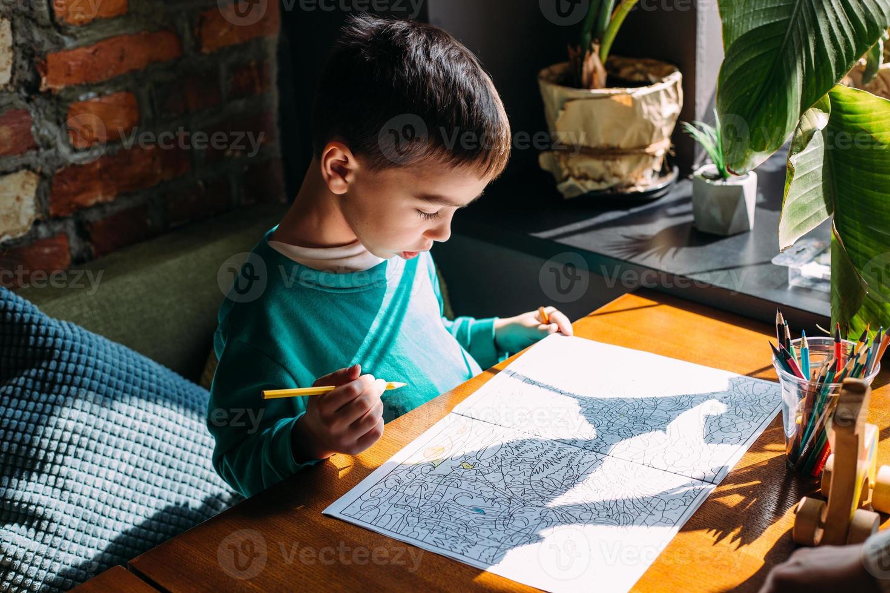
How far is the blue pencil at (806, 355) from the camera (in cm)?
80.2
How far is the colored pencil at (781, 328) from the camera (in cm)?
82.8
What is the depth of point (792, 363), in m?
0.789
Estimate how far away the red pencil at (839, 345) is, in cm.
78.0
